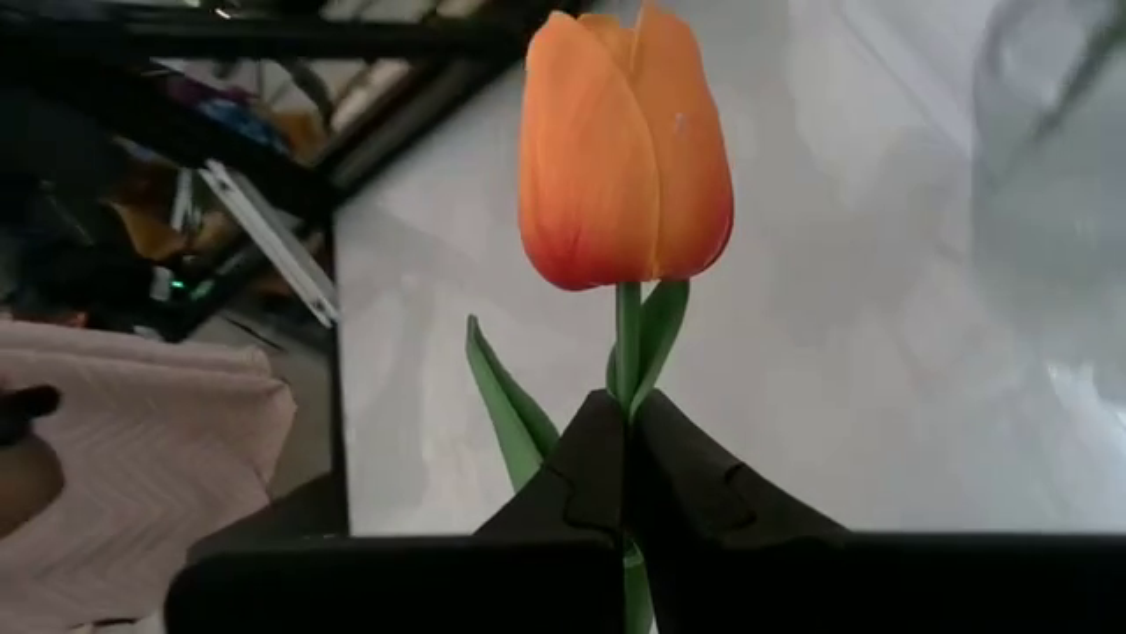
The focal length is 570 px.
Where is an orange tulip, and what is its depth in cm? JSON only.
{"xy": [627, 145], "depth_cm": 8.9}
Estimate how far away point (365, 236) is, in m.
0.49
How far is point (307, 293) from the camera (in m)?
0.47
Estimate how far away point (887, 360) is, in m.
0.23
